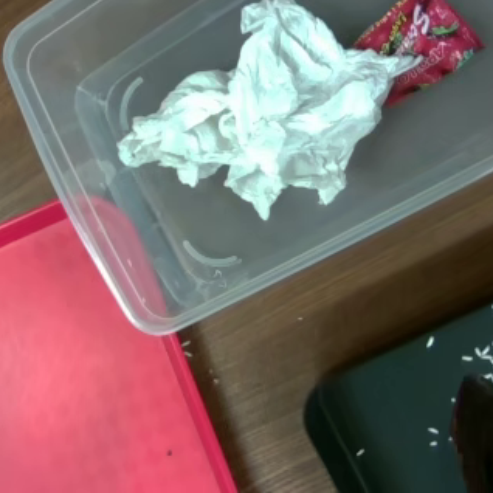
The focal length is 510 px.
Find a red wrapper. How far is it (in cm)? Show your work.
Pixel: (424, 30)
Opposite edges: (387, 15), (439, 78)
Apparent size = sqrt((439 - 387)^2 + (78 - 15)^2) = 82 px
True size: about 5.1 cm
Depth = focal length * true size / apparent size = 510 * 5.1 / 82 = 31.7 cm
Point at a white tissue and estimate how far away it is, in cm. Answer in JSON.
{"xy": [272, 118], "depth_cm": 30.4}
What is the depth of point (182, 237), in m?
0.35
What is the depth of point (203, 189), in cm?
34.8
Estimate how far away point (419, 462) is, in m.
0.32
